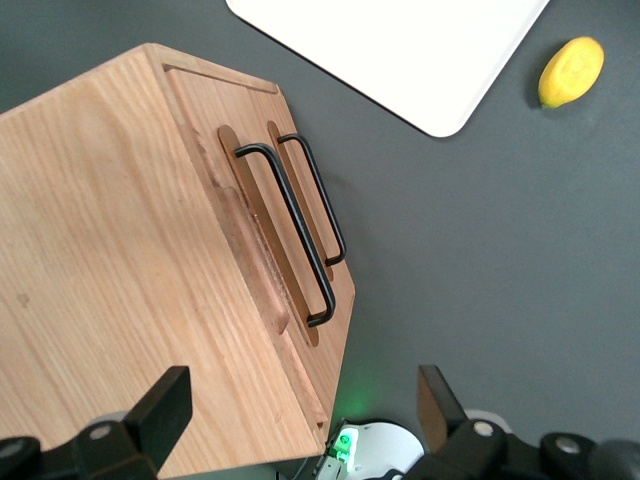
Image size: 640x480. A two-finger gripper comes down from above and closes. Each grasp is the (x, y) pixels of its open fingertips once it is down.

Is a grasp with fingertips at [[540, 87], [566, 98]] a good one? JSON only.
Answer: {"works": false, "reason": "too_narrow"}

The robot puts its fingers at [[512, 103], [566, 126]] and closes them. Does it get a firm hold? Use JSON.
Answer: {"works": false, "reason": "slips"}

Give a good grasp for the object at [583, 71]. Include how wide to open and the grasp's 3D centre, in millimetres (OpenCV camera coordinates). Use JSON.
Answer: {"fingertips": [[537, 62], [590, 89]], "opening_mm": 75, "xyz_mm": [304, -209, 484]}

